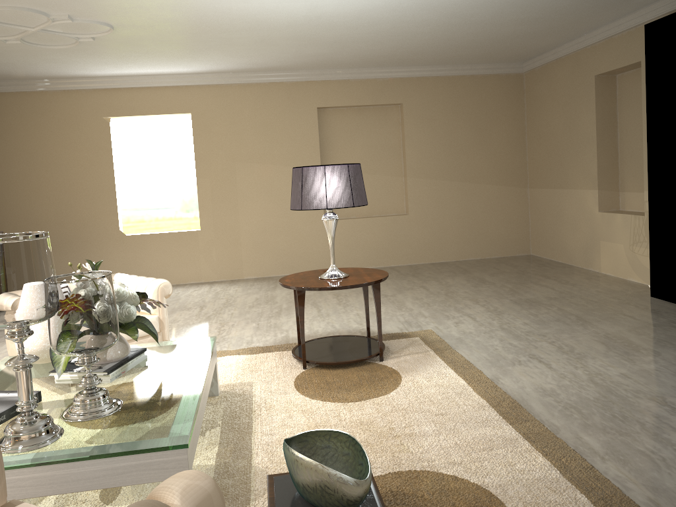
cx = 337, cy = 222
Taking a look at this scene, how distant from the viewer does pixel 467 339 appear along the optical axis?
3.84m

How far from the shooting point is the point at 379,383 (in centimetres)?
310

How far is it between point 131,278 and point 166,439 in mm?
2979

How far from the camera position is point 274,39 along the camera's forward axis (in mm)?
5215

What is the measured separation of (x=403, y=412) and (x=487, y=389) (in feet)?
1.66

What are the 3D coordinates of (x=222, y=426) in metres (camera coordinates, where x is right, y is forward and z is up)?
(-0.53, 2.67, -0.93)

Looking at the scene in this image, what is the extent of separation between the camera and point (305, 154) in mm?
6849

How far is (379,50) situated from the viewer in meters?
5.93

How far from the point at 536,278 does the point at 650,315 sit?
63.4 inches

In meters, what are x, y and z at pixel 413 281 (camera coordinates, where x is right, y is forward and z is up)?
(0.78, 6.00, -0.61)

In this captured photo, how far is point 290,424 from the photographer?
265cm

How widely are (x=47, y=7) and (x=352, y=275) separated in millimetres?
2730

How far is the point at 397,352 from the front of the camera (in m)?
3.60

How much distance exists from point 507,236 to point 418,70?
2313 millimetres

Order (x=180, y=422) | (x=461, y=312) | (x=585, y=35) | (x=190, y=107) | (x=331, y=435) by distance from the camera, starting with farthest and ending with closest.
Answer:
(x=190, y=107)
(x=180, y=422)
(x=585, y=35)
(x=461, y=312)
(x=331, y=435)

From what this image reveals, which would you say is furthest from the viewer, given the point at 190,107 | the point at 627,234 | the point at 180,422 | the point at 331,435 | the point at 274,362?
the point at 190,107

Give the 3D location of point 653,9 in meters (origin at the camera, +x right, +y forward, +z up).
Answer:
(2.57, 4.75, 1.73)

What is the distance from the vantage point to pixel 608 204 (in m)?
5.81

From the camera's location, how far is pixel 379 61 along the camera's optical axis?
21.2 feet

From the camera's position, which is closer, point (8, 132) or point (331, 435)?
point (331, 435)

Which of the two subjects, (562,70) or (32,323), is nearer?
(32,323)

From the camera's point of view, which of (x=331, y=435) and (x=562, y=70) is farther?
(x=562, y=70)

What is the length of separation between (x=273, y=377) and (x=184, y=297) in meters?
2.91
